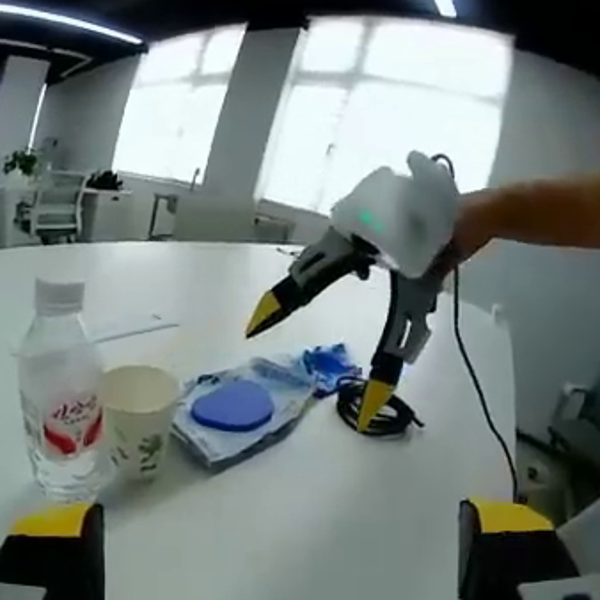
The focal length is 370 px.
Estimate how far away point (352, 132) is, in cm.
242.5
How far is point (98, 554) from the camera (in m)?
0.078
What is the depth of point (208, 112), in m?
3.108
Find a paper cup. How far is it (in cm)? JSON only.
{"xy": [139, 398], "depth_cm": 28.8}
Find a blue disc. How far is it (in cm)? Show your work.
Pixel: (238, 407)
Opposite edges: (192, 406), (272, 406)
Apparent size = 272 - 192 = 80 px
Physical size: about 9.3 cm
Depth = focal length * physical size / apparent size = 370 * 9.3 / 80 = 43.0 cm
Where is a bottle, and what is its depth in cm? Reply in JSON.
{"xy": [61, 368], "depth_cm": 19.2}
